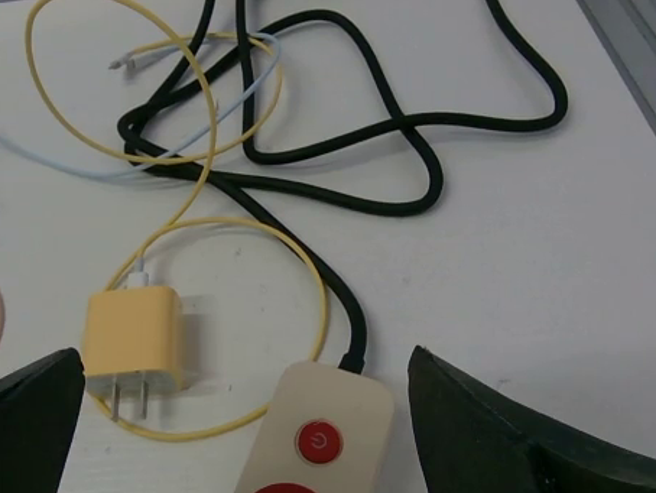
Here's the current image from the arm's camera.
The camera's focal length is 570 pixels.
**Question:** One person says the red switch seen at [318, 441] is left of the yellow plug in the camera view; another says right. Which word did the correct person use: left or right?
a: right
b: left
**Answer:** a: right

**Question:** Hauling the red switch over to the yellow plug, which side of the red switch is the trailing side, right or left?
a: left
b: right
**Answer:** b: right

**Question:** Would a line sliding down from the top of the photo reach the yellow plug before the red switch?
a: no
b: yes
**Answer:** b: yes

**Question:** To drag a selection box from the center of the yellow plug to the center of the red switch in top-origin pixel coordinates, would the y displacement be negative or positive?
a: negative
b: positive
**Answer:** b: positive

